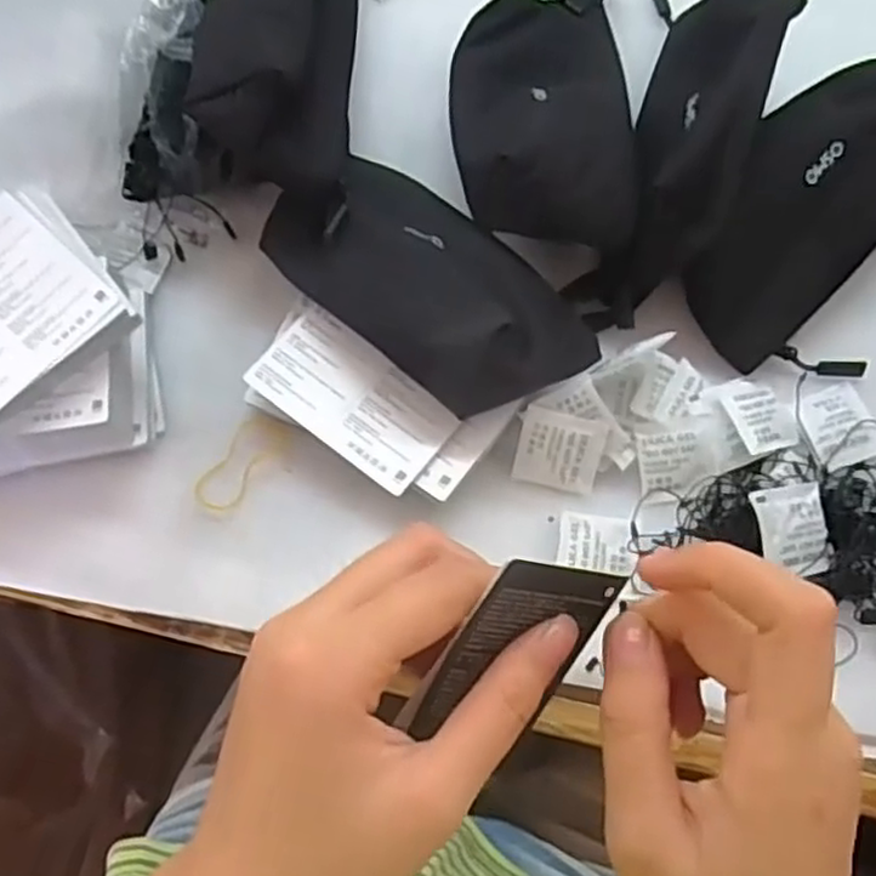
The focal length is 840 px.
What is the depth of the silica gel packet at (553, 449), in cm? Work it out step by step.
Edges: (518, 440), (600, 461)
True span ≈ 4.2 cm
Span in the image = √((600 - 518)² + (461 - 440)²) = 85 px
Distance from the camera = focal length × true span / span in the image = 840 × 4.2 / 85 = 41.5 cm
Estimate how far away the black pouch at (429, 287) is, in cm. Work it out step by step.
Edges: (292, 190), (541, 389)
True span ≈ 15.6 cm
Span in the image = √((541 - 292)² + (389 - 190)²) = 319 px
Distance from the camera = focal length × true span / span in the image = 840 × 15.6 / 319 = 41.1 cm
